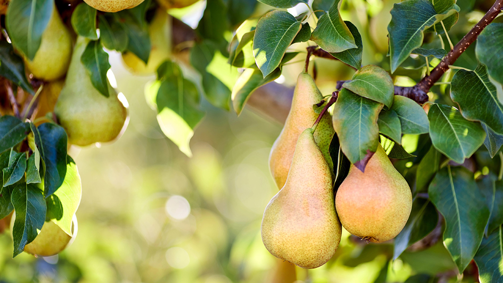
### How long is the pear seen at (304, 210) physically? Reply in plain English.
Measured end to end, the pear seen at (304, 210) is approximately 4 inches.

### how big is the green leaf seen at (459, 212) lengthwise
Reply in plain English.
The maximum extent of the green leaf seen at (459, 212) is roughly 4 inches.

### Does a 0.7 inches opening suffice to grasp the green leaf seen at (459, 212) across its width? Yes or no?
no

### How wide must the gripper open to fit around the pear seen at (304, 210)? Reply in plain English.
From the image, the width of the pear seen at (304, 210) is estimated at 2 inches.

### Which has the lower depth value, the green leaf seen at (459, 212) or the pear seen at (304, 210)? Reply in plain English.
Between the pear seen at (304, 210) and the green leaf seen at (459, 212), the nearer to the camera turns out to be the pear.

